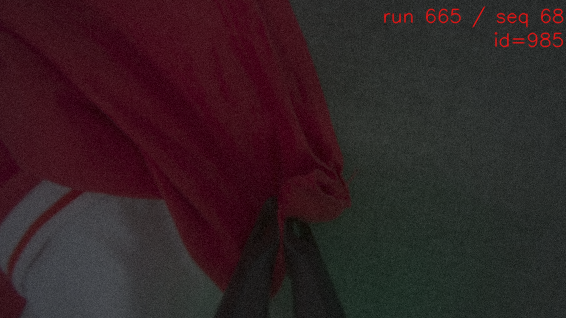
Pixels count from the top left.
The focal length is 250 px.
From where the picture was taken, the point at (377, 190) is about 3.9 in away.
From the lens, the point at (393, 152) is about 3.8 in away.
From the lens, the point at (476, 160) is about 3.7 in away.
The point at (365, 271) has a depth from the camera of 4.1 in.
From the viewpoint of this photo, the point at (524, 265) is 3.8 in away.
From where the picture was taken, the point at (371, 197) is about 3.9 in away.
